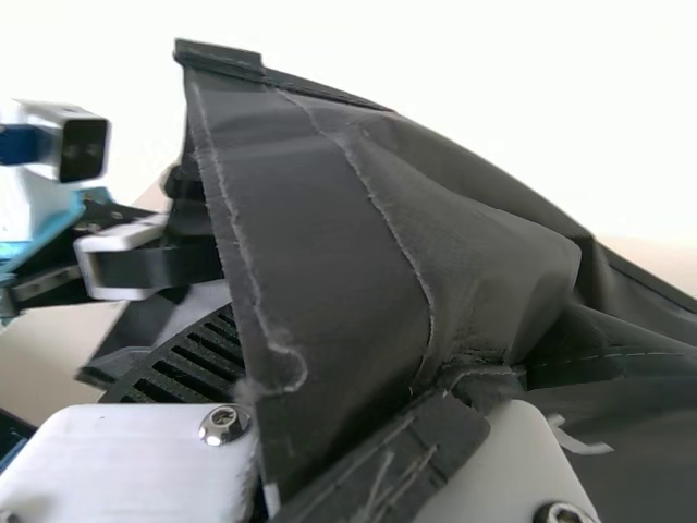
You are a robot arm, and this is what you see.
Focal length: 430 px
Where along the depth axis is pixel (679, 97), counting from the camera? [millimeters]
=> 427 mm.
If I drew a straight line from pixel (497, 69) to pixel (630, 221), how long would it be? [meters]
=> 0.278 m.
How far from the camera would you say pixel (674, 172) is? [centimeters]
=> 48.9 cm.
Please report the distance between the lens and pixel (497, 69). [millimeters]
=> 514 mm.
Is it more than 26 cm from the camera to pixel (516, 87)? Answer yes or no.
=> Yes.
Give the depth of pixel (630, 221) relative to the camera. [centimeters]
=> 57.7 cm.
